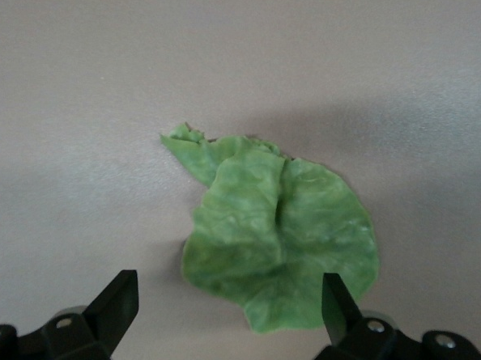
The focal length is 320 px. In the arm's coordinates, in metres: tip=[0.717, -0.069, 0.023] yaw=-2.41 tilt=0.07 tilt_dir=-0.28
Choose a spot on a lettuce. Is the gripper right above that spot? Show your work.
Lettuce: at (280, 238)
Spot straight below the gripper: (233, 278)
Error right in the image ≈ 0.027 m
Error up in the image ≈ 0.023 m
Image right, in the arm's axes = (cos(yaw), sin(yaw)) = (cos(-2.41), sin(-2.41)) = (-0.744, -0.668)
Image up, in the arm's axes = (-sin(yaw), cos(yaw)) = (0.668, -0.744)
Move = error right * image right + error up * image up = 0.027 * (-0.744, -0.668) + 0.023 * (0.668, -0.744) = (-0.005, -0.035) m
Target = tip + move = (0.717, -0.069) + (-0.005, -0.035) = (0.712, -0.104) m
Length of the move = sqrt((-0.005)^2 + (-0.035)^2) = 0.035 m
Lined up (within 0.02 m)? 0.035 >= 0.02, so no
